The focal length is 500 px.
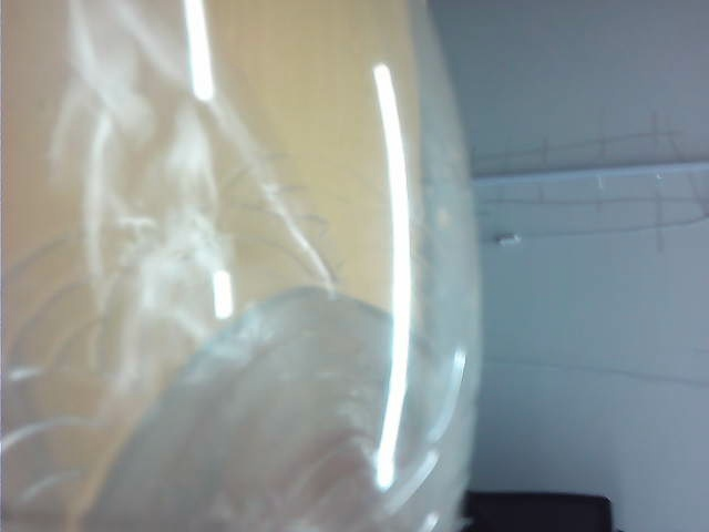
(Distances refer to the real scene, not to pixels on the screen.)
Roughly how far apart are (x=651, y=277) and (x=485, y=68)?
859mm

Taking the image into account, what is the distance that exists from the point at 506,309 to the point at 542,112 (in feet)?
2.144

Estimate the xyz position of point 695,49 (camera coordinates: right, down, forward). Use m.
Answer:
(0.983, -0.632, 1.478)

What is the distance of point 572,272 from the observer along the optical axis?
1.601 metres

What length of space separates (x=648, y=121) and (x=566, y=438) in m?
1.008

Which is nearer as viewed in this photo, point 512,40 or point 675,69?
point 675,69

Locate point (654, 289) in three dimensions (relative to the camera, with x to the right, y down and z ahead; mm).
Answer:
(876, 76, 1513)

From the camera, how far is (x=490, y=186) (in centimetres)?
170.4

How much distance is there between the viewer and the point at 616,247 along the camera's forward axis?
61.17 inches

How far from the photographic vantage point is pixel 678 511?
4.881ft

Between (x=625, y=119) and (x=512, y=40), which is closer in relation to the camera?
(x=625, y=119)

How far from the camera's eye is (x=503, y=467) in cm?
168.0

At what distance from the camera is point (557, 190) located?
5.323 ft

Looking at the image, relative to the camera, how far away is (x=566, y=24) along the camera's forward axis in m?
1.618

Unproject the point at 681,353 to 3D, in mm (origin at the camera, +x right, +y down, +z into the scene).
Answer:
(942, 260, 1486)

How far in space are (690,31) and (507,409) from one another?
1279 mm

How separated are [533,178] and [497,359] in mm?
607

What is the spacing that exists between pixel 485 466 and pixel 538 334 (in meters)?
0.483

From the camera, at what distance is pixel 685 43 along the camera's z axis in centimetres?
148.9

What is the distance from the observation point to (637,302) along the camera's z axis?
1530 mm

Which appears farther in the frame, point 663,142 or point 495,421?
point 495,421
